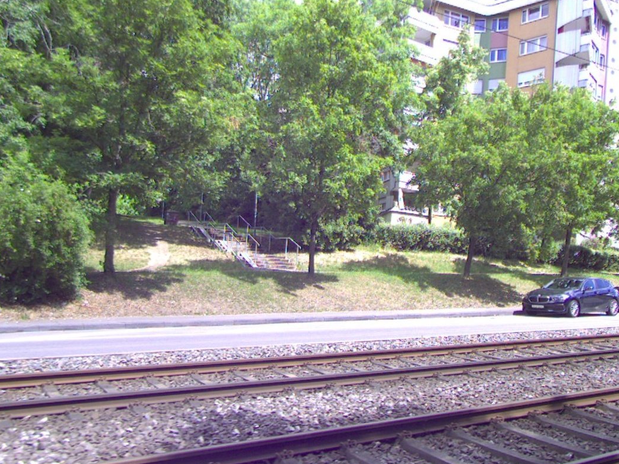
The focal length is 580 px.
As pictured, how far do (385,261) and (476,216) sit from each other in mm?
5709

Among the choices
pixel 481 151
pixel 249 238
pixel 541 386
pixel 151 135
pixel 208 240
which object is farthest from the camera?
pixel 249 238

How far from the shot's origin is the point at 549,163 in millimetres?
24853

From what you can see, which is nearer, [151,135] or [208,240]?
[151,135]

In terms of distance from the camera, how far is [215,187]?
17.9 meters

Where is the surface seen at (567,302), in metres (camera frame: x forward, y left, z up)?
(21.32, -9.19, -2.45)

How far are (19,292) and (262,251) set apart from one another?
14.8 m

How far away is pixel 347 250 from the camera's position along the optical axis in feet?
101

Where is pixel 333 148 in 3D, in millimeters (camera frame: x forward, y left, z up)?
(22845, -899, 3080)

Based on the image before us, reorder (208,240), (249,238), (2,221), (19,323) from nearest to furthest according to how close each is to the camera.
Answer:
(19,323) < (2,221) < (208,240) < (249,238)

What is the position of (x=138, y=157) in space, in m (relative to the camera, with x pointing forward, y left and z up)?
(16.23, 4.80, 2.01)

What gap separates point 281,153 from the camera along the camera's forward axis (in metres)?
21.0

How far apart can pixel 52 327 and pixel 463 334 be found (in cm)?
897

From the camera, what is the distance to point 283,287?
20007mm

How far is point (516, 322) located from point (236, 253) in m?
14.4

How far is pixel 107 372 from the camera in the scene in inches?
292

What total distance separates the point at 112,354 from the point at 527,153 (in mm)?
19839

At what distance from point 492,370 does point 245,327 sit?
253 inches

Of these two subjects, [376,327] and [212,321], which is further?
[212,321]

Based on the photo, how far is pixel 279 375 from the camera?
726 cm

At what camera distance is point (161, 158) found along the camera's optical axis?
16106 mm

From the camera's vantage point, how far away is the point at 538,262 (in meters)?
38.5
